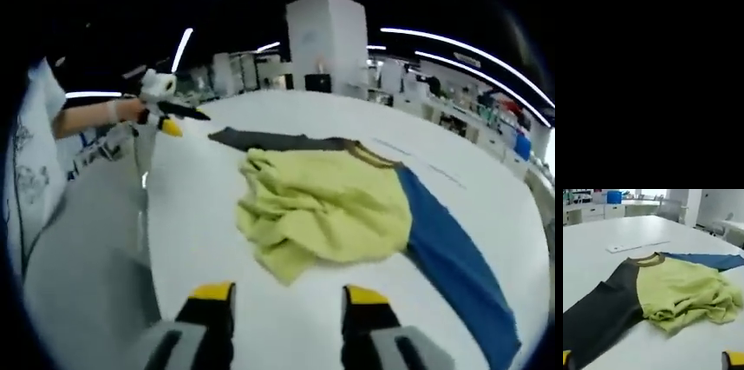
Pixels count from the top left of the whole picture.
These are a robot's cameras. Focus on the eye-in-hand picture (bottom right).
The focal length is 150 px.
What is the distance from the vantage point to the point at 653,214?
2971mm

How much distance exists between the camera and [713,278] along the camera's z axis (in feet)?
1.141

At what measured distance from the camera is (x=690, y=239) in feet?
2.514

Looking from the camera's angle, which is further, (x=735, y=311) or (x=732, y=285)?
(x=732, y=285)

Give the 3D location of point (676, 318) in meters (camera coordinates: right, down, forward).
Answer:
(0.044, 0.072, 0.271)

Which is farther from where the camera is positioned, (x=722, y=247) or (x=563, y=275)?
(x=722, y=247)

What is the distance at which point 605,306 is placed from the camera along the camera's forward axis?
0.956 ft

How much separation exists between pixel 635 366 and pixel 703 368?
0.356 ft

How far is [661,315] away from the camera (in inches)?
10.33

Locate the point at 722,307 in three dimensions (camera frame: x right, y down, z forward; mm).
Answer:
(157, 59, 307)

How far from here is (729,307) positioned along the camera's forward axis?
0.315 m

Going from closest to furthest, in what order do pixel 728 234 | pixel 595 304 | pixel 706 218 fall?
pixel 595 304
pixel 728 234
pixel 706 218

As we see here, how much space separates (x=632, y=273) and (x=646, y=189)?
623.4 centimetres

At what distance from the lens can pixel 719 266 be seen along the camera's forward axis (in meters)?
0.526

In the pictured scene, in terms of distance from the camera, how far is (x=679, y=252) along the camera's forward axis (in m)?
0.584

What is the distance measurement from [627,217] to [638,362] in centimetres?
112.2

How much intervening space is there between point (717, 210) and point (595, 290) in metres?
5.329
